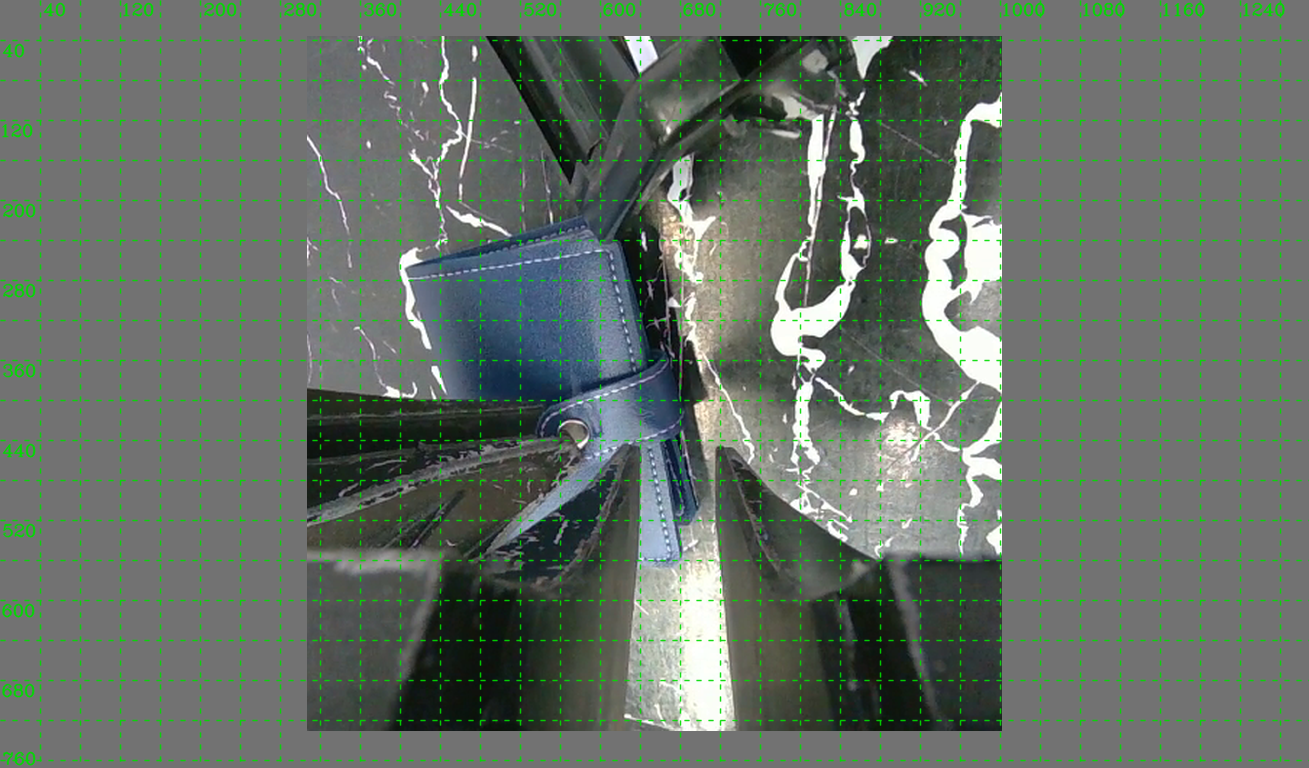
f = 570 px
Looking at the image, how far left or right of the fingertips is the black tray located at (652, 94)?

Left by 0.3 centimeters.

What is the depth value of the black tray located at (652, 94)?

7.3 centimeters.

